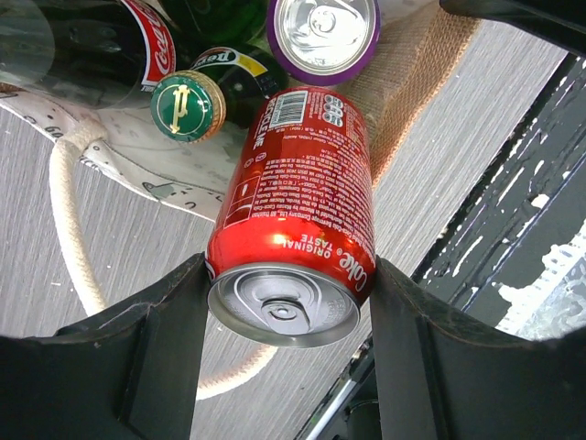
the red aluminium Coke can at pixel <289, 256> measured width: 5.8 centimeters
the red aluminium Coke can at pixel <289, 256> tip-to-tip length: 11.5 centimeters
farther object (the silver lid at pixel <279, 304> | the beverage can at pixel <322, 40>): the beverage can
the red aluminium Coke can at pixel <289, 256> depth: 11.1 centimeters
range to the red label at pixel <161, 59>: 18.2 centimeters
